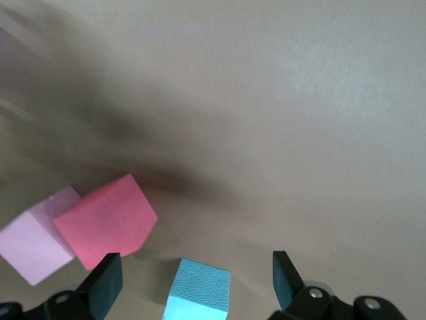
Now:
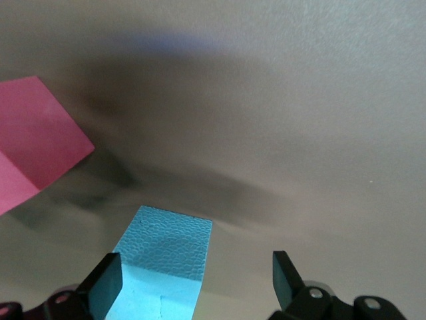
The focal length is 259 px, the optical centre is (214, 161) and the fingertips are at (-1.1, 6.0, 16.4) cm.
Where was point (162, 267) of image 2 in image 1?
[202, 301]
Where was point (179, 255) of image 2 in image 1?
[211, 294]
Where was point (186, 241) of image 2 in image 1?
[215, 285]
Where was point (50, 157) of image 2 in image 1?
[140, 225]
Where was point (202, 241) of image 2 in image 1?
[224, 285]
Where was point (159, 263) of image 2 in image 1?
[200, 298]
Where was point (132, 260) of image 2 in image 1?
[183, 296]
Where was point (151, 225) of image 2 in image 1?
[191, 272]
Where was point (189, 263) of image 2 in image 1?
[218, 299]
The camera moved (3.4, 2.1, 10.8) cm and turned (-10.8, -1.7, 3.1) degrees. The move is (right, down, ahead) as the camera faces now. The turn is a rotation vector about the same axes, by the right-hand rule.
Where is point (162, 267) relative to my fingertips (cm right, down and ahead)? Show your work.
In image 1: (202, 301)
Lens distortion: small
With the camera's turn undone = (202, 301) rotated by (10.8, 1.7, -3.1) degrees = (216, 243)
Disparity in x = 216 - 162 = 54 px
Pixels from centre = 216 - 214 = 2 px
Depth = (focal length · move right - pixels from centre · move ahead) / disparity = (259 · 3.4 - 2 · 10.8) / 54 = (880.6 - 21.6) / 54 = 859 / 54 = 15.9 cm
Right of the camera = (x - centre x) · depth / focal length = (162 - 214) · 15.9 / 259 = -3.2 cm
Down from the camera = (y - centre y) · depth / focal length = (267 - 161) · 15.9 / 259 = 6.5 cm
From the fingertips = (right, down, depth) - fingertips = (-3.2, 6.5, 15.9) - (-1.1, 6.0, 16.4) = (-2.1, 0.5, -0.5) cm
Between the fingers? maybe
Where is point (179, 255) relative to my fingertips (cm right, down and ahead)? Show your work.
In image 1: (211, 294)
Lens distortion: small
With the camera's turn undone = (211, 294) rotated by (10.8, 1.7, -3.1) degrees = (224, 237)
Disparity in x = 224 - 179 = 45 px
Pixels from centre = 224 - 214 = 10 px
Depth = (focal length · move right - pixels from centre · move ahead) / disparity = (259 · 3.4 - 10 · 10.8) / 45 = (880.6 - 108) / 45 = 772.6 / 45 = 17.2 cm
Right of the camera = (x - centre x) · depth / focal length = (179 - 214) · 17.2 / 259 = -2.3 cm
Down from the camera = (y - centre y) · depth / focal length = (255 - 161) · 17.2 / 259 = 6.2 cm
From the fingertips = (right, down, depth) - fingertips = (-2.3, 6.2, 17.2) - (-1.1, 6.0, 16.4) = (-1.2, 0.2, 0.8) cm
Between the fingers? maybe
